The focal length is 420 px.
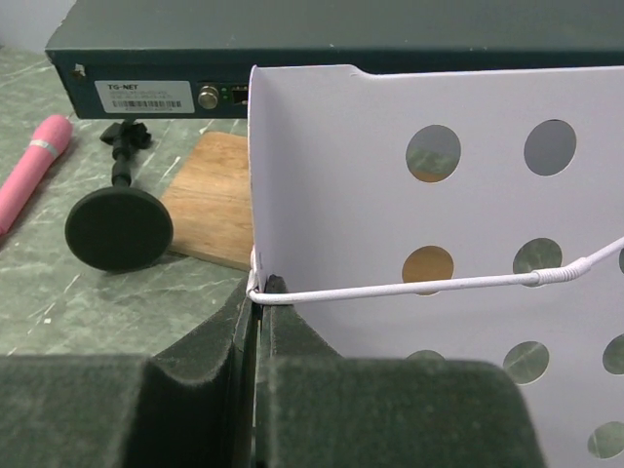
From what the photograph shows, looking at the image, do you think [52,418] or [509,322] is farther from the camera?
[509,322]

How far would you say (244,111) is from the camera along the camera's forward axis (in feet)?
0.745

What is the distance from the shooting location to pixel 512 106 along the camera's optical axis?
15.4cm

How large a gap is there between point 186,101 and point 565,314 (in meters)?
0.203

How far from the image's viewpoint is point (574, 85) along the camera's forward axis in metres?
0.155

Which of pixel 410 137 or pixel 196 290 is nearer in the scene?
pixel 410 137

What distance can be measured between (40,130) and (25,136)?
0.256 ft

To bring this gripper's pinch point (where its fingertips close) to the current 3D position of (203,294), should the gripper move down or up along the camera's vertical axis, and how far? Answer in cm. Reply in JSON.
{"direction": "down", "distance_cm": 5.0}

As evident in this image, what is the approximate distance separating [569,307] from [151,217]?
38.3cm

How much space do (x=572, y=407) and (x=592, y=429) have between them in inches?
0.65

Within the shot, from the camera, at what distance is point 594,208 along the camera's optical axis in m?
0.168

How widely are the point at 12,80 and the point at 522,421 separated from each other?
92.3cm

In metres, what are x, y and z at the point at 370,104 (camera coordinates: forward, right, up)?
(0.145, 0.020, 0.044)

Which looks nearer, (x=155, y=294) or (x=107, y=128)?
(x=155, y=294)

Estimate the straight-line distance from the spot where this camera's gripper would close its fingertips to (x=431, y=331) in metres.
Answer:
0.070

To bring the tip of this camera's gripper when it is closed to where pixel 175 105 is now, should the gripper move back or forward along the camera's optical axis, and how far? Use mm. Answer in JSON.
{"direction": "forward", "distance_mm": 76}

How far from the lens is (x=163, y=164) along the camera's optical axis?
1.953 ft

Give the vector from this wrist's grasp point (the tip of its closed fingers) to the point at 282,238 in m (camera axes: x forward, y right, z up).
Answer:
(0.004, 0.007, 0.016)

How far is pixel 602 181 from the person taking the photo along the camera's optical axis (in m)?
0.166

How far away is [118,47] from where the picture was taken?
19.8cm

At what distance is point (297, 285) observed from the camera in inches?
6.25

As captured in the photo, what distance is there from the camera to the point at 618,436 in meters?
0.198

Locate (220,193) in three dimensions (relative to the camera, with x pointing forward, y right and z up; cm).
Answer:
(55.0, -12.1, 5.3)

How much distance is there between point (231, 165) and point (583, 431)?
49.1cm

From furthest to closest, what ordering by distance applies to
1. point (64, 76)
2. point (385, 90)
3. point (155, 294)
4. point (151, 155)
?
point (151, 155) > point (155, 294) > point (64, 76) > point (385, 90)

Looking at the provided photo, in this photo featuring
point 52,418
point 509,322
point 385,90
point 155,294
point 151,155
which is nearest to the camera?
point 52,418

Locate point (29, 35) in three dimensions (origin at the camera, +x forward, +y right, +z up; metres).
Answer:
(0.760, -0.541, 0.380)
